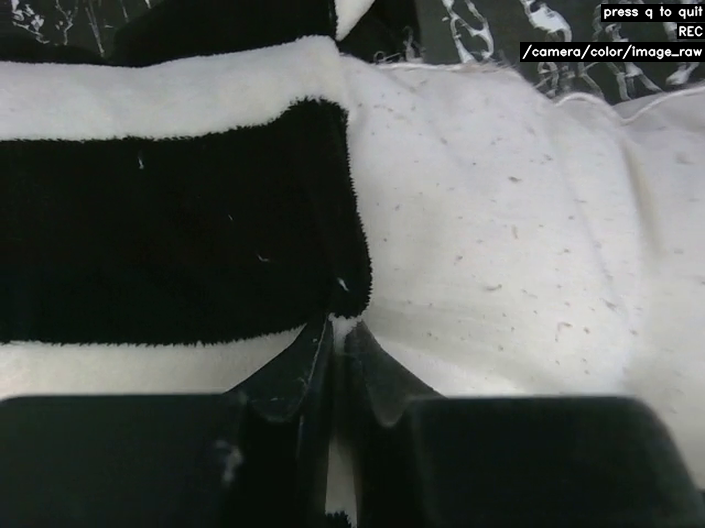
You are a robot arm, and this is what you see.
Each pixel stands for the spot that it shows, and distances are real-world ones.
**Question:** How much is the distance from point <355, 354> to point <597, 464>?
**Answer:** 7.4 centimeters

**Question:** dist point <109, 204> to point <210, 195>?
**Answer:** 4.7 centimeters

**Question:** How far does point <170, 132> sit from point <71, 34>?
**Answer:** 17.8 centimeters

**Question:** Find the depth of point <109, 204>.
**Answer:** 19.0 centimeters

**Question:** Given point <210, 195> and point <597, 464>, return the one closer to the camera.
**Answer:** Point <597, 464>

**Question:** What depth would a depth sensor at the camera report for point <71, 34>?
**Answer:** 29.1 centimeters

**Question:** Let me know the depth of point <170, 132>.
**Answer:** 19.1 centimeters

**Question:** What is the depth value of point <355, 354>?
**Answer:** 10.2 centimeters

